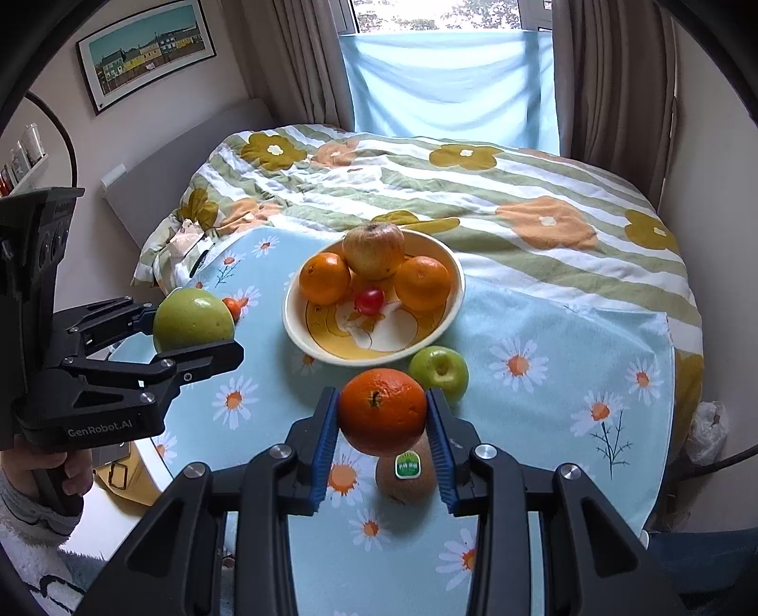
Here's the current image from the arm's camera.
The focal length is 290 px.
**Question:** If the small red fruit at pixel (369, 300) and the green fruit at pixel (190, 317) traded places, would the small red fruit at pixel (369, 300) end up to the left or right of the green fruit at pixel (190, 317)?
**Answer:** left

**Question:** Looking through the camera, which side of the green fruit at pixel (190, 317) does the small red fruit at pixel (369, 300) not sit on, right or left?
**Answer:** left

